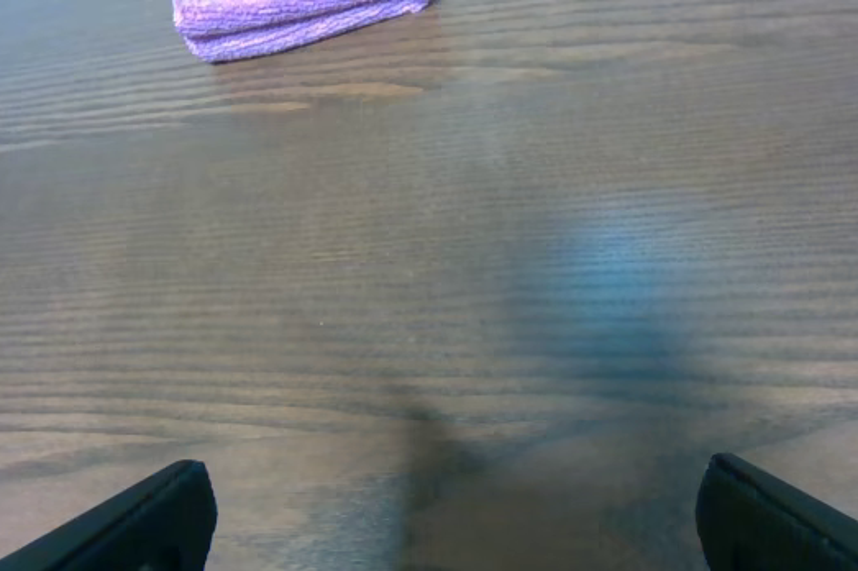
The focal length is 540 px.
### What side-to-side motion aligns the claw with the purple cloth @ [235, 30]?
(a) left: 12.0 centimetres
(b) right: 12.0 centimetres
(a) left: 12.0 centimetres

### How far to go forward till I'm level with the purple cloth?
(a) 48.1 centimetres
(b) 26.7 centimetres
(b) 26.7 centimetres

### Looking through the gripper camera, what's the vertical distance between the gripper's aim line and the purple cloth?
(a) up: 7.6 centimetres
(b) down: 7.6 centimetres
(a) up: 7.6 centimetres

